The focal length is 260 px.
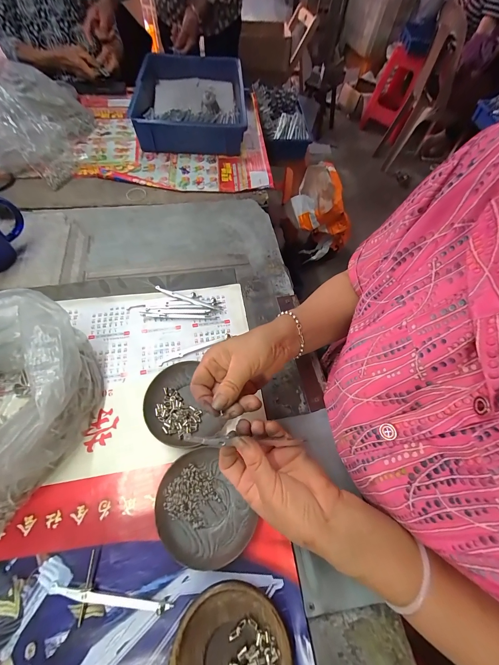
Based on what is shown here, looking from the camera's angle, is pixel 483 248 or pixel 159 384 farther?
pixel 159 384

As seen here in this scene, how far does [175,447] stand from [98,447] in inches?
4.08

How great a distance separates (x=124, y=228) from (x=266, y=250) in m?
0.298

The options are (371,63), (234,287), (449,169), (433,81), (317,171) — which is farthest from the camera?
(371,63)

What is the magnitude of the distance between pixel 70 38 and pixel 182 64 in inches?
18.56

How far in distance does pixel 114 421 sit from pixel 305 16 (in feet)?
7.933

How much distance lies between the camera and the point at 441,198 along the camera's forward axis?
213 mm

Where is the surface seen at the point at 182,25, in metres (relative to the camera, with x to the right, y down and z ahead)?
(-0.219, -0.999, 0.856)

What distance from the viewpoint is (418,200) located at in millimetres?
241

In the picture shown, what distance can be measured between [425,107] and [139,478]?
2.155 m

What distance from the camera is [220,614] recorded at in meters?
0.265

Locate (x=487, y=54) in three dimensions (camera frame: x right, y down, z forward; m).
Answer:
(1.076, -1.259, 1.189)

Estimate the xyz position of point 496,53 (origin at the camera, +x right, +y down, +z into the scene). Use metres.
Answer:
(1.149, -1.299, 1.223)

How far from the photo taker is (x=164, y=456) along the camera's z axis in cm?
33.1

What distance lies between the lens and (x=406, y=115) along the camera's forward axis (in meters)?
1.630

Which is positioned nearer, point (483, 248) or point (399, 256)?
point (483, 248)

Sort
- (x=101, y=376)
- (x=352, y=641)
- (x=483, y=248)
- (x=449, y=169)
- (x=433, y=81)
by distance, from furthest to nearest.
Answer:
(x=433, y=81), (x=101, y=376), (x=352, y=641), (x=449, y=169), (x=483, y=248)

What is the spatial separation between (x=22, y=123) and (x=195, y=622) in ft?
2.933

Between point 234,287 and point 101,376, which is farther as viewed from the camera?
point 234,287

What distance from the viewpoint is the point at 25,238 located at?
1.665 feet

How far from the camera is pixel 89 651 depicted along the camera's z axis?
25.3 cm

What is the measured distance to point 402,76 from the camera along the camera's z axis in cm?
176.5

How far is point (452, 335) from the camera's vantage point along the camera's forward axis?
20.0 centimetres
